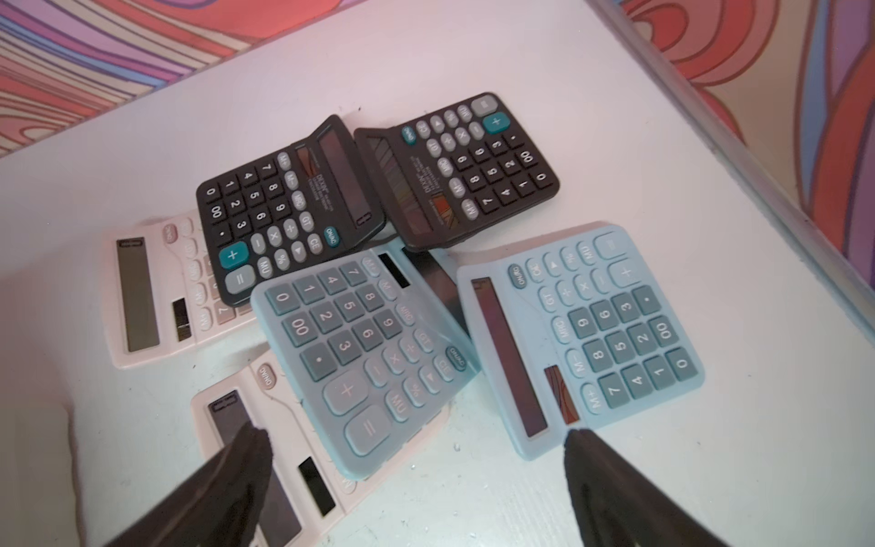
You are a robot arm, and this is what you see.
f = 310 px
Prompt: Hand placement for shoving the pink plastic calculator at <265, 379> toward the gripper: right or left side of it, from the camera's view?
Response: left

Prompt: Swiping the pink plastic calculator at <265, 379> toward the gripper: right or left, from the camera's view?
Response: right

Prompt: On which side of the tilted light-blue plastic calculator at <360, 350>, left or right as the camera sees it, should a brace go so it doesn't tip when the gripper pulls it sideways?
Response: right

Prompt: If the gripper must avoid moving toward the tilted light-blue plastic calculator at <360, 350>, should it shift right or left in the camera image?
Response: right

